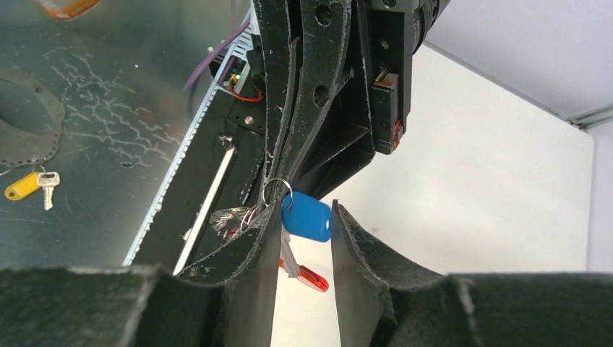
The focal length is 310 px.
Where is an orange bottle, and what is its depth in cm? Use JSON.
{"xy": [66, 14], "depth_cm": 47.0}
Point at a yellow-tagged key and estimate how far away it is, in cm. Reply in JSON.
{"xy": [24, 187], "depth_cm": 42.5}
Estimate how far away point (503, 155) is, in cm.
68.1
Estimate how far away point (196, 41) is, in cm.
53.9
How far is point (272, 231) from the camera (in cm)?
10.9
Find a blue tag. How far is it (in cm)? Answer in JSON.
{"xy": [307, 216], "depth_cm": 15.7}
